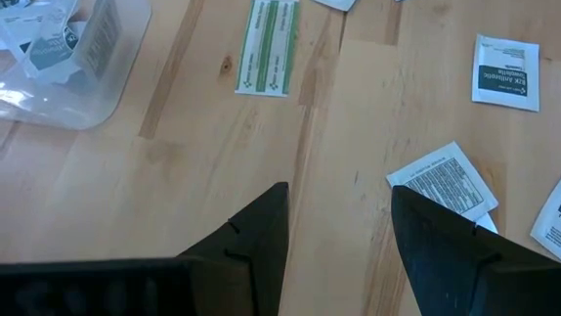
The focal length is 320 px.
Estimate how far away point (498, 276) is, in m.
0.055
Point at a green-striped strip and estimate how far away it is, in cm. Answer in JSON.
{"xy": [296, 4], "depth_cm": 26.0}
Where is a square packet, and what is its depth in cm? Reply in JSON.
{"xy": [504, 85], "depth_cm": 23.7}
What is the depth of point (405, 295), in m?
0.195
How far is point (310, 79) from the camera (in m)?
0.240
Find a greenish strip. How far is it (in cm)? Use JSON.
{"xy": [272, 12], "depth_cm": 25.8}
